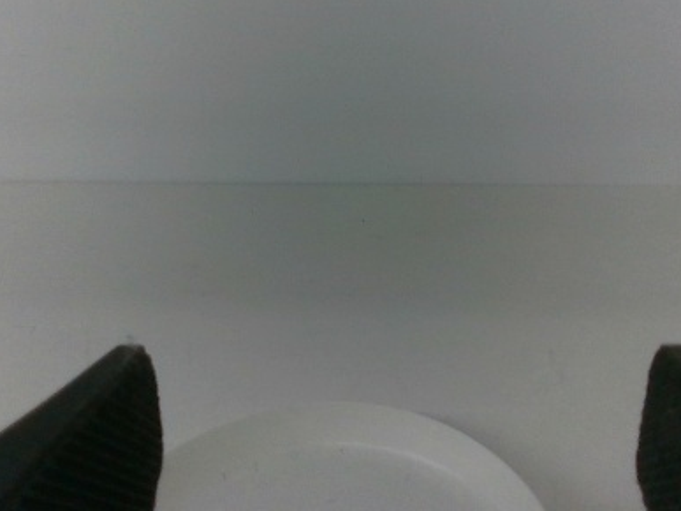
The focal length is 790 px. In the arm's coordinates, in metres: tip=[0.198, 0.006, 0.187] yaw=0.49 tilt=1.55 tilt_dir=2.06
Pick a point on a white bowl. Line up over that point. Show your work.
White bowl: at (344, 467)
Spot straight below the gripper: below the image
Error right in the image ≈ -0.020 m
Error up in the image ≈ 0.193 m
Image right, in the arm's axes = (cos(yaw), sin(yaw)) = (cos(0.49), sin(0.49)) = (0.882, 0.471)
Image up, in the arm's axes = (-sin(yaw), cos(yaw)) = (-0.471, 0.882)
Move = error right · image right + error up · image up = -0.020 · (0.882, 0.471) + 0.193 · (-0.471, 0.882) = (-0.109, 0.161) m
Goal = tip + move = (0.198, 0.006) + (-0.109, 0.161) = (0.089, 0.167) m
Length of the move = √((-0.109)² + 0.161²) = 0.194 m
Already lined up (within 0.02 m)? 0.194 ≥ 0.02, so no
